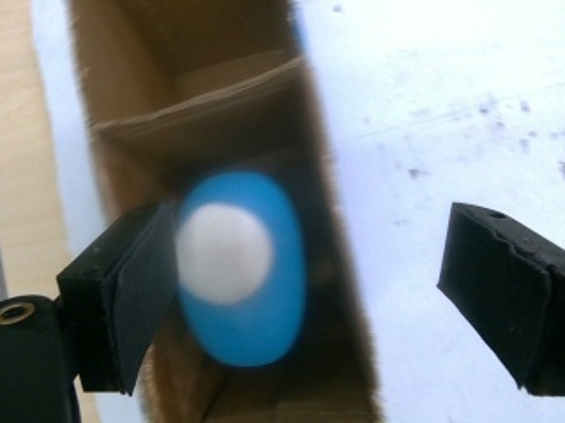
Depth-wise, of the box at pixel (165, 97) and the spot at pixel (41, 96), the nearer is the box at pixel (165, 97).
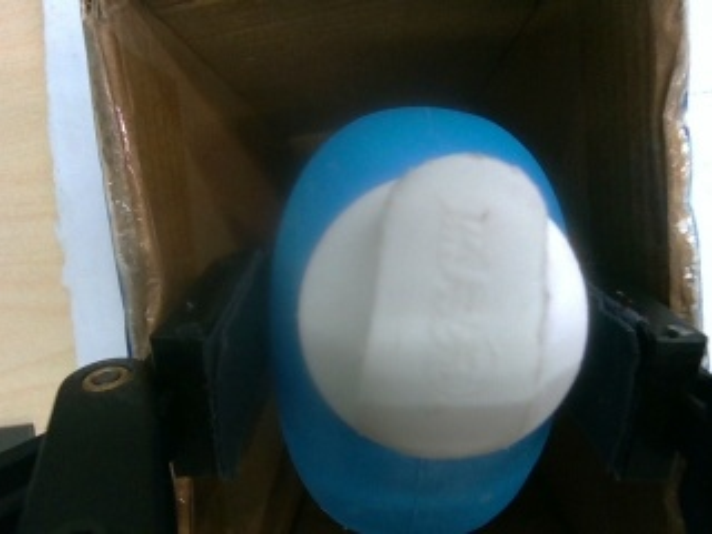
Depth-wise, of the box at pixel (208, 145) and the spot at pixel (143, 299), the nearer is the spot at pixel (143, 299).
